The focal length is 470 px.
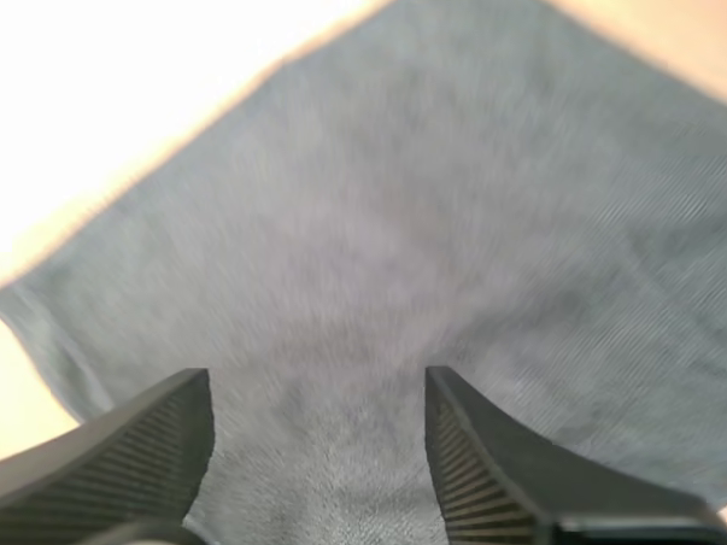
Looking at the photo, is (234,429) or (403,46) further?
(403,46)

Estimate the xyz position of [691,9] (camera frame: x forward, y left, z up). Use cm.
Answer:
(23.8, -17.0, 13.6)

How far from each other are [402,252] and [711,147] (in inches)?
6.15

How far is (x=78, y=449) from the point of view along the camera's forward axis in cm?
6.9

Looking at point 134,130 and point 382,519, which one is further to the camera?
point 134,130

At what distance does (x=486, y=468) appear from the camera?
64 mm

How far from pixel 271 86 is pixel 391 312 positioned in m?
0.130

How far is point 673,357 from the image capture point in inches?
7.68

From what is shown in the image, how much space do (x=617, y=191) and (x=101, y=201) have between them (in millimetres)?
243

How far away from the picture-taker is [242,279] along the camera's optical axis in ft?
0.683

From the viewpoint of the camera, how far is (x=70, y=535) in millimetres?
63

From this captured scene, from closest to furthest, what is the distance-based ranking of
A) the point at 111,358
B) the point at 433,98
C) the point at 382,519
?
the point at 382,519, the point at 111,358, the point at 433,98

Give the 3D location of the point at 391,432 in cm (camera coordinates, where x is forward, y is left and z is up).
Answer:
(18.7, -1.1, -6.4)

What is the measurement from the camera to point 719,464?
0.602 ft

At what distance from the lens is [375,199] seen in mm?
218

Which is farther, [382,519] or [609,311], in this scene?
[609,311]

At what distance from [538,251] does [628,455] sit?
9.0 cm

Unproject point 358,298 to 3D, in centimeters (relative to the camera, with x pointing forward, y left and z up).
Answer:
(20.5, 0.2, -1.1)

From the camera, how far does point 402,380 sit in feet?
0.637

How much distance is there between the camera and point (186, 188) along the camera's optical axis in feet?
0.729

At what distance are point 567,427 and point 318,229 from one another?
13.5 cm

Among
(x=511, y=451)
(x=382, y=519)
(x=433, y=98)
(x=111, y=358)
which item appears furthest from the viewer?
(x=433, y=98)

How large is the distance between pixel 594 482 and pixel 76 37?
11.72 inches
